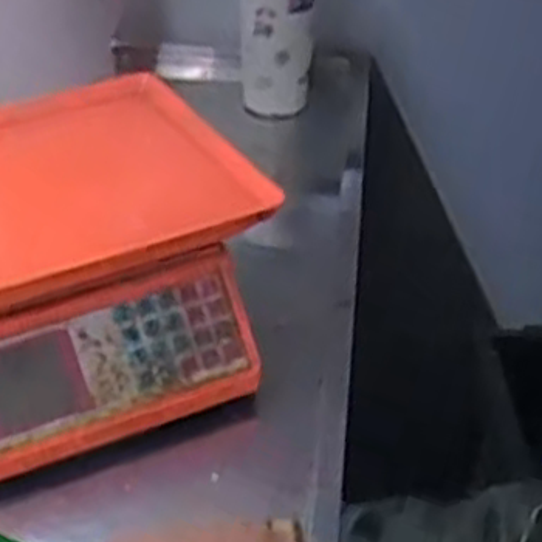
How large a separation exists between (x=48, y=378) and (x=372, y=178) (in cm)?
74.2

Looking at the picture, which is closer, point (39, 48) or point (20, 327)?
point (20, 327)

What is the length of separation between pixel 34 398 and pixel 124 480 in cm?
8.1

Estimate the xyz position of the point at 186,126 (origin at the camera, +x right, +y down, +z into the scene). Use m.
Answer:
(-0.067, -0.114, 0.833)

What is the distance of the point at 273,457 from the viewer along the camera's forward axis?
0.714 meters

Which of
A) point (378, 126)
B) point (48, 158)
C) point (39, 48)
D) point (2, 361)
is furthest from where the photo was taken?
point (378, 126)

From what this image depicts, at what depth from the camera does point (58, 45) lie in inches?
41.77

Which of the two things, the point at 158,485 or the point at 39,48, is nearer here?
the point at 158,485

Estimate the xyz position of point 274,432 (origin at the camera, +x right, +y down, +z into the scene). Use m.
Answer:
(0.003, 0.115, 0.728)

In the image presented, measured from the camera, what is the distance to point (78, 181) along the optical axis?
2.696 ft

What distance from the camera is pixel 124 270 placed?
713mm

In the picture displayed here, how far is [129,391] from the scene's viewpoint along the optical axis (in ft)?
2.305

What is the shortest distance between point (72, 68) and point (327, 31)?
0.320 meters

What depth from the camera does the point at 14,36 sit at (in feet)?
3.417

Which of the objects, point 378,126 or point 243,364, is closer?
point 243,364

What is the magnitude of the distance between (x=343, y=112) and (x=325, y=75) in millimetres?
51

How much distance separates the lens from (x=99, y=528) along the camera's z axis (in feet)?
2.150

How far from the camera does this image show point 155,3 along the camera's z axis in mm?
1189

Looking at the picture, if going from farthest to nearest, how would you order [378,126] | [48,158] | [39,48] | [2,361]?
[378,126], [39,48], [48,158], [2,361]

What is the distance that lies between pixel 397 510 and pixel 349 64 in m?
0.861

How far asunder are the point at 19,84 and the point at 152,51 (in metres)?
0.194

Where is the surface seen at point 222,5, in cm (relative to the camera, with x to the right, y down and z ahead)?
(-5.5, -29.9, 119.9)

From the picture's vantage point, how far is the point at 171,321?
2.345ft
